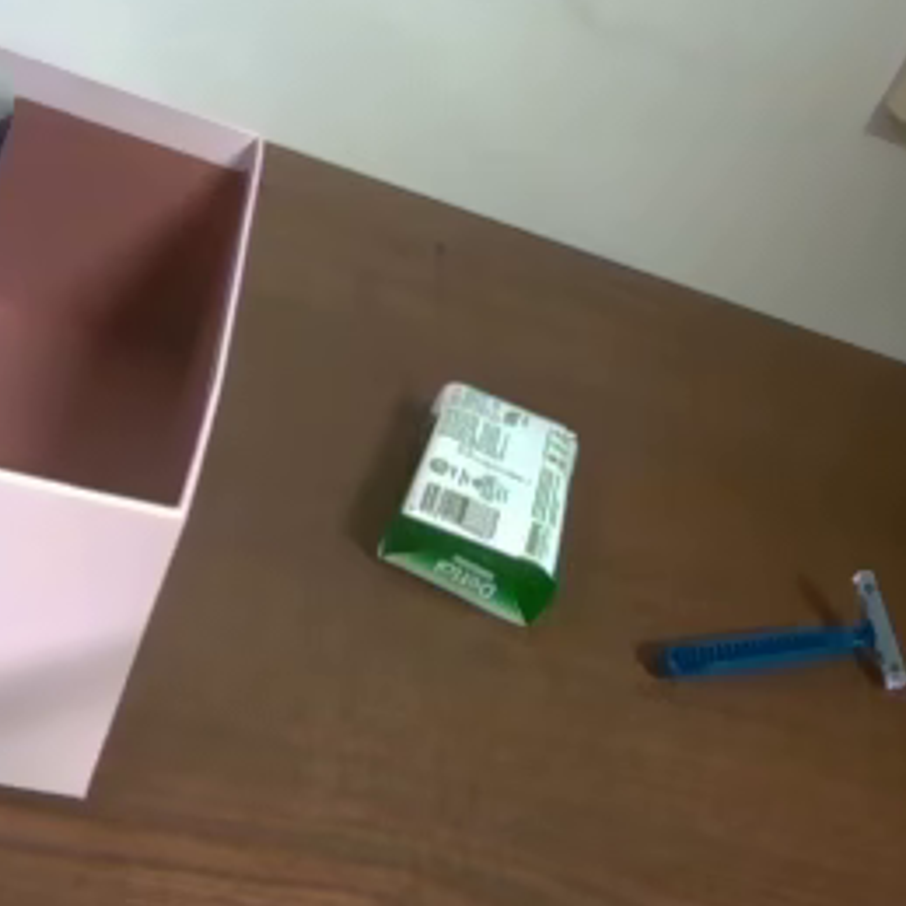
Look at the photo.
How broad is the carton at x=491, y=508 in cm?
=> 5.3 cm wide.
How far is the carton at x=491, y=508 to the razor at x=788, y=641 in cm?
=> I'd say 12.8 cm.
